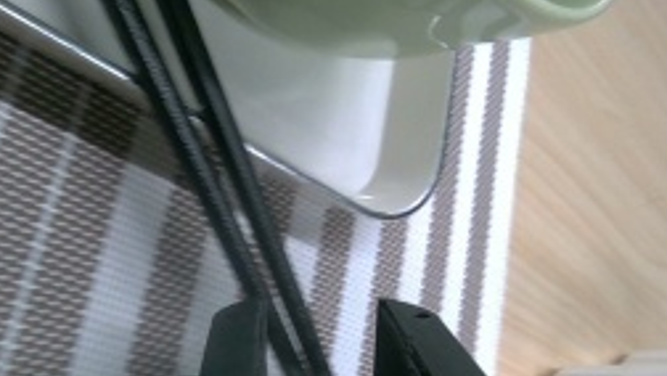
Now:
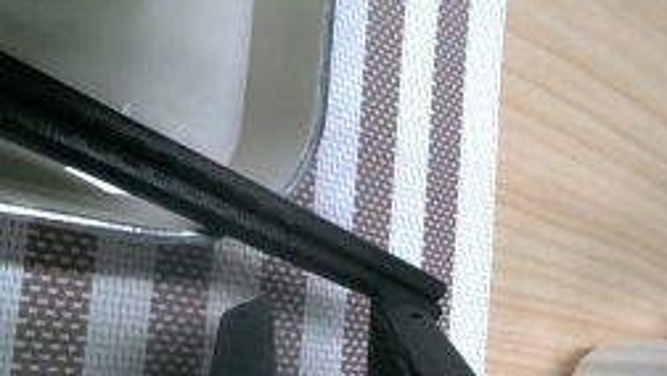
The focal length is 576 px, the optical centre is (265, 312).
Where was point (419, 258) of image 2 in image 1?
[463, 276]
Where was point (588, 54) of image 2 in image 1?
[567, 159]
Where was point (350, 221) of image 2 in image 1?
[427, 240]
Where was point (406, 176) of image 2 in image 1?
[460, 217]
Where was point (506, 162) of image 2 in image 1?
[516, 223]
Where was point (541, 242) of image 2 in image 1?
[533, 284]
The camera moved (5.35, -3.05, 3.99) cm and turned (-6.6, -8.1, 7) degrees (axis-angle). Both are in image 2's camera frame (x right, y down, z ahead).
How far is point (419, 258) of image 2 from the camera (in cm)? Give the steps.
In image 1: (463, 276)
Lens distortion: small
Corrected for the turn = (463, 276) rotated by (6.6, 8.1, -7) degrees = (553, 173)
Disparity in x = 553 - 419 = 134 px
Pixels from centre = 553 - 265 = 288 px
Depth = (focal length * move right - pixels from centre * move ahead) / disparity = (576 * 5.35 - 288 * 3.99) / 134 = (3081.6 - 1149.12) / 134 = 1932.48 / 134 = 14.4 cm
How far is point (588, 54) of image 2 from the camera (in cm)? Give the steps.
In image 1: (567, 159)
Lens distortion: small
Corrected for the turn = (567, 159) rotated by (6.6, 8.1, -7) degrees = (668, 21)
Disparity in x = 668 - 588 = 80 px
Pixels from centre = 668 - 265 = 403 px
Depth = (focal length * move right - pixels from centre * move ahead) / disparity = (576 * 5.35 - 403 * 3.99) / 80 = (3081.6 - 1607.97) / 80 = 1473.63 / 80 = 18.4 cm
